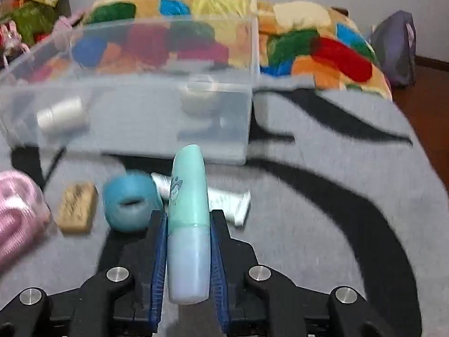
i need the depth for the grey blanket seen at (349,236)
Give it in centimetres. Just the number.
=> 16
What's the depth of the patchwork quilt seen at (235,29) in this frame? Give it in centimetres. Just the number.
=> 29
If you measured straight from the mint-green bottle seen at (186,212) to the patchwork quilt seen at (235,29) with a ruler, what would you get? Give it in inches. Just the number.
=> 10
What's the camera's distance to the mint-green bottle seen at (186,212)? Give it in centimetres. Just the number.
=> 11
